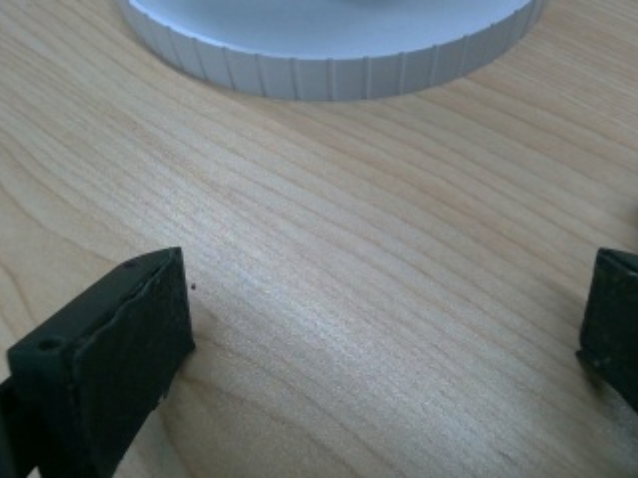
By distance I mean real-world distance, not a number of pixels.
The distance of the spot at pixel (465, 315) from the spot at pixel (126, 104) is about 11.5 centimetres.
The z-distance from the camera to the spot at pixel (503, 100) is 12.7 centimetres.
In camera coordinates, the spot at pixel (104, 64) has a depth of 14.4 centimetres.
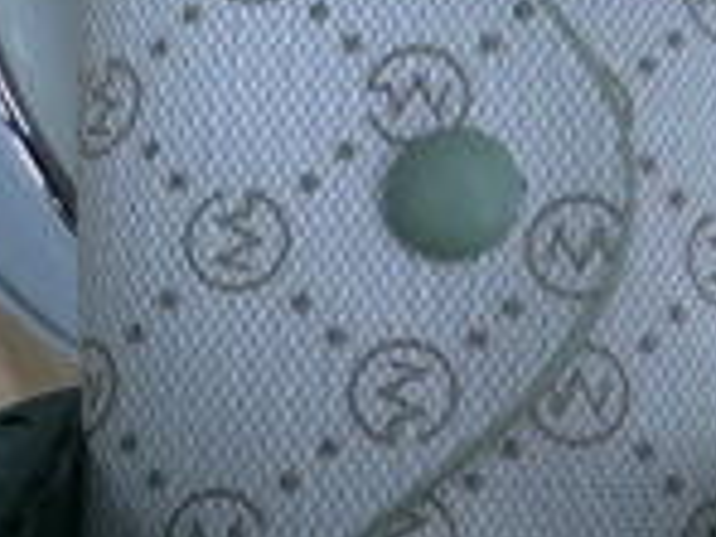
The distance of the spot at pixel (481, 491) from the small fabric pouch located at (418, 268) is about 1.9 centimetres.
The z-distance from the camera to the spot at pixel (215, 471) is 8.4 centimetres.
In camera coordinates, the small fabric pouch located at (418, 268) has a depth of 8.5 centimetres.
